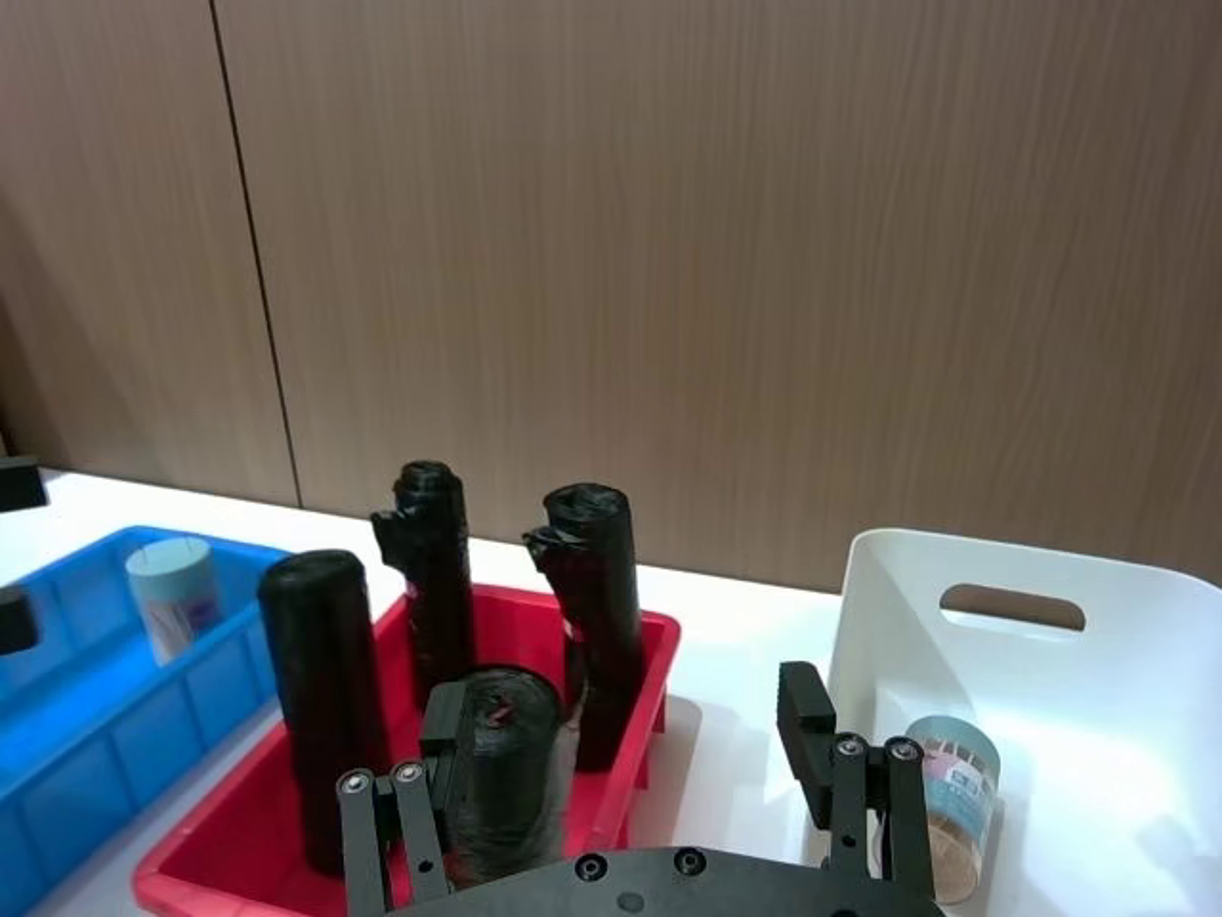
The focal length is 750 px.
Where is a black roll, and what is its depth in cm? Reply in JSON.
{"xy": [312, 597], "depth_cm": 31.2}
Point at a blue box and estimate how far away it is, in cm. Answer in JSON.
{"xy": [104, 725], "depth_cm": 36.8}
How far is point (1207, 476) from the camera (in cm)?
49.7
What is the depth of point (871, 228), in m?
0.506
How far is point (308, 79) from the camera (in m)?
0.591
